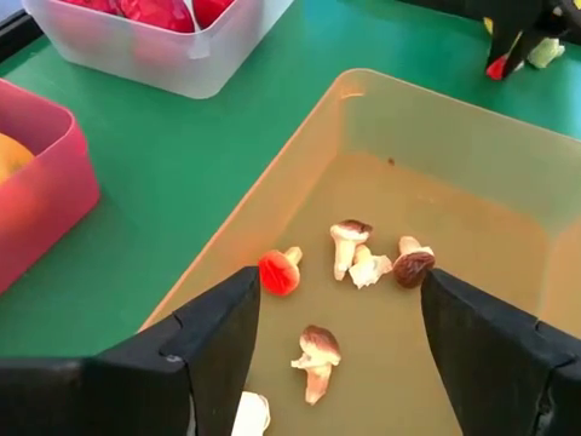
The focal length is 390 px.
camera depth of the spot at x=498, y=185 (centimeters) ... 28
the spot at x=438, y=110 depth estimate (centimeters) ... 27
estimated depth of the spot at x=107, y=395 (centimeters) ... 4
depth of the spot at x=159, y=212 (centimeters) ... 29
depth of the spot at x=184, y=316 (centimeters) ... 8
